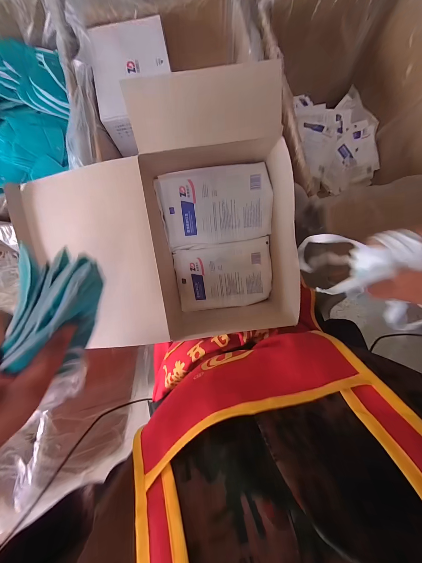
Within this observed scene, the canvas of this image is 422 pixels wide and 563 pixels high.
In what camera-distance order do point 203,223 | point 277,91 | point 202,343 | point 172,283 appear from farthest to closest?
point 172,283 → point 203,223 → point 202,343 → point 277,91

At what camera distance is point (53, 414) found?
0.445m

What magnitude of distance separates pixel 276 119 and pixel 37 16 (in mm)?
853

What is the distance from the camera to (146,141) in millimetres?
278

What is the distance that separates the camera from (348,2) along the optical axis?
57.4 cm

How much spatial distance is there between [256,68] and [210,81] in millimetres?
56

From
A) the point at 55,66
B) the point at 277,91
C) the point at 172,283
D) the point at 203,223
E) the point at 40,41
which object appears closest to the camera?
the point at 277,91

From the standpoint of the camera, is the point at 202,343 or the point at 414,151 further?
the point at 414,151

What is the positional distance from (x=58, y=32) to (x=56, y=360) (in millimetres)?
804

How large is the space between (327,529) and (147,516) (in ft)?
0.378

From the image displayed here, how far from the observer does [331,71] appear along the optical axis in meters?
0.722

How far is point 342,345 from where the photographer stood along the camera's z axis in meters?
0.214

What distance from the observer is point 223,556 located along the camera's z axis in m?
0.119

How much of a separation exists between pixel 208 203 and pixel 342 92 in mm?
894

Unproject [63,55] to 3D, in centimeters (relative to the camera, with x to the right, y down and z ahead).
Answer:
(-36.6, -56.1, 52.9)

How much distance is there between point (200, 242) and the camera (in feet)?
1.346

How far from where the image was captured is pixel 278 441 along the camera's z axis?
0.501 feet

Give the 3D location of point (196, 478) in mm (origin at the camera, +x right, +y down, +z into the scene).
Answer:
(-10, 142, 154)

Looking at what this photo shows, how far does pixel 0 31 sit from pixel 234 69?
34.04 inches

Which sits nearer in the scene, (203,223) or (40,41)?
(203,223)

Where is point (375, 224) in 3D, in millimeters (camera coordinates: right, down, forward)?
(346, -120, 449)

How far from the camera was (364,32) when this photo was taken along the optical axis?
647mm

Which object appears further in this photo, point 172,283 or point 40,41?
point 40,41
